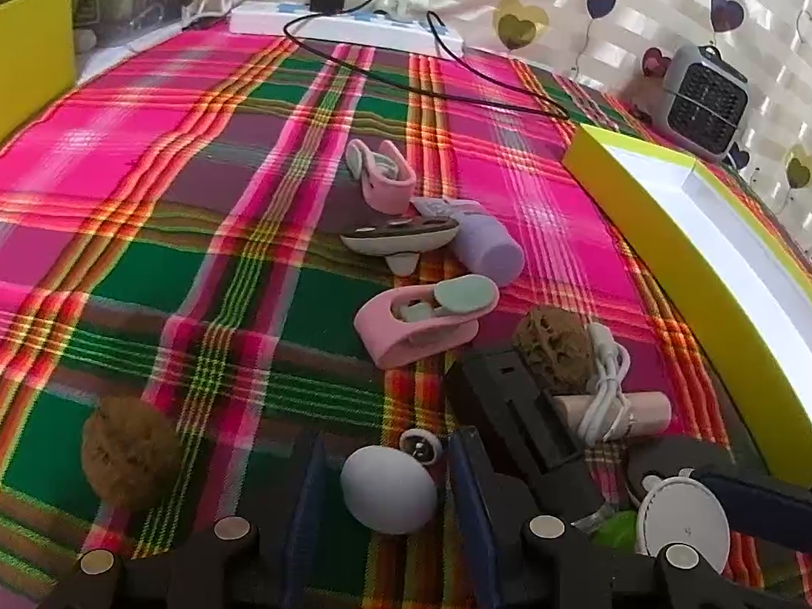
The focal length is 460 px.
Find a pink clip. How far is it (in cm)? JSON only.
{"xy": [413, 323], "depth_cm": 14.2}
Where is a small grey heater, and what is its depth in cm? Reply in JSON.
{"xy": [697, 109], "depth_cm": 41.3}
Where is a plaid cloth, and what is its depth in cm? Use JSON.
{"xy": [149, 243], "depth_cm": 16.9}
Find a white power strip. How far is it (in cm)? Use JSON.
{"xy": [256, 15], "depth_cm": 39.0}
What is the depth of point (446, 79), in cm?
37.8
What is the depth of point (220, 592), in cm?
6.0
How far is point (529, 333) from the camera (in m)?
0.150
